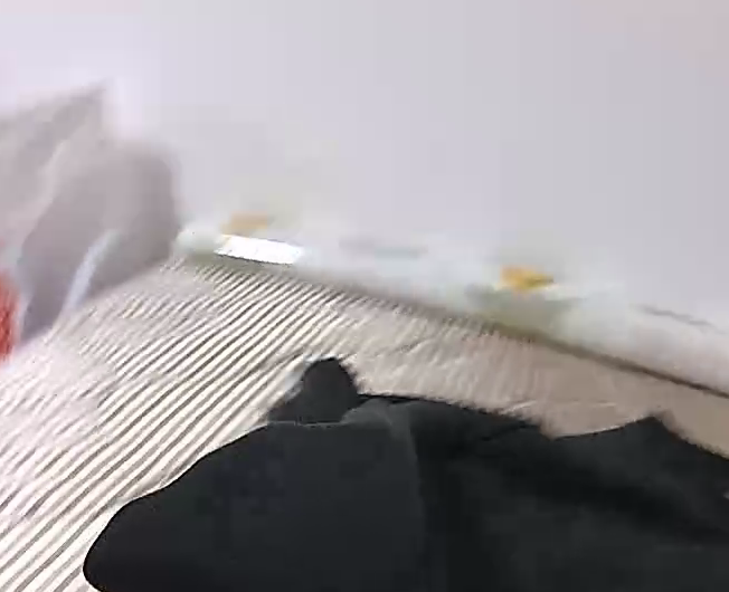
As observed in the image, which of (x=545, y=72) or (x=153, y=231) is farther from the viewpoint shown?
(x=153, y=231)

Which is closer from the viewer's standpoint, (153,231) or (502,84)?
(502,84)

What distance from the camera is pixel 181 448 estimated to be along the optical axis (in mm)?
376

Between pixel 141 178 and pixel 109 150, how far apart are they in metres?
0.052

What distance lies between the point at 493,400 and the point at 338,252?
20.0cm

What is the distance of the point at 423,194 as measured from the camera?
0.591 metres

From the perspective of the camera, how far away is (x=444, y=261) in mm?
587

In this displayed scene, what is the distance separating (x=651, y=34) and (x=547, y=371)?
0.940 ft

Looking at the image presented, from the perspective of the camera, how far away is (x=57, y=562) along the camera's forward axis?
0.280 metres

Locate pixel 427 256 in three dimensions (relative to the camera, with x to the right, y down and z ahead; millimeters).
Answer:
(53, -35, 592)

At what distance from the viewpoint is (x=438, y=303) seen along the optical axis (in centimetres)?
56.0

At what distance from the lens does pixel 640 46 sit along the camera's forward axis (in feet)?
1.648

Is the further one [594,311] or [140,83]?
[140,83]

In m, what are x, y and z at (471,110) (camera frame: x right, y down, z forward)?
(0.088, -0.156, 0.560)

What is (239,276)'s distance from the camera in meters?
0.605

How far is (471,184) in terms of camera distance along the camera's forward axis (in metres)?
0.576

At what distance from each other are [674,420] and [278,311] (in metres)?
0.318

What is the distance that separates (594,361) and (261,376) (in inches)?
10.48

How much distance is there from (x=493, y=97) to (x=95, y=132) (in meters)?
0.344

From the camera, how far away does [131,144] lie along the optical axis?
0.655m

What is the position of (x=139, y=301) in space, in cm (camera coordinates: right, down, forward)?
(-18.5, -0.1, 55.9)
